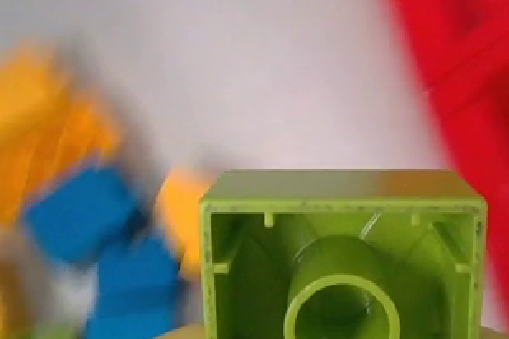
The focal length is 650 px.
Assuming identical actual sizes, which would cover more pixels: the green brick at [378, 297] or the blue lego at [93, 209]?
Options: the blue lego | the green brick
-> the green brick
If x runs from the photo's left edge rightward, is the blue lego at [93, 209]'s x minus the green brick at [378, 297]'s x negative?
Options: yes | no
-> yes
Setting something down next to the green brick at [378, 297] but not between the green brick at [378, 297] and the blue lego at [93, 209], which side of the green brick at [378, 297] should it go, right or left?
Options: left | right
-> right
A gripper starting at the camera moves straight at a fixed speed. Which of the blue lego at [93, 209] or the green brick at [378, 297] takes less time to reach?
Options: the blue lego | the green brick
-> the green brick
